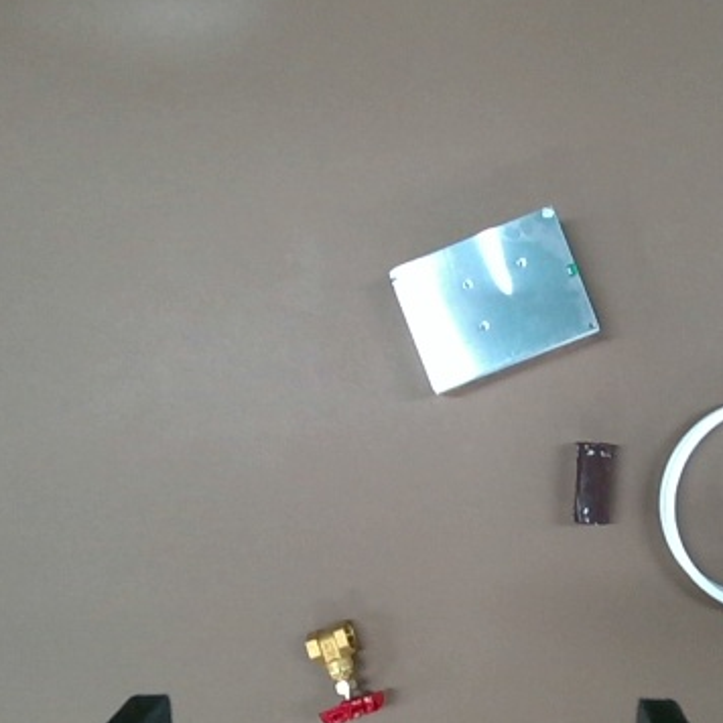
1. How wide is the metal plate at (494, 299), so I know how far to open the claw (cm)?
Close to 13.2 cm.
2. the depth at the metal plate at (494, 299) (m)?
It's about 0.583 m away.
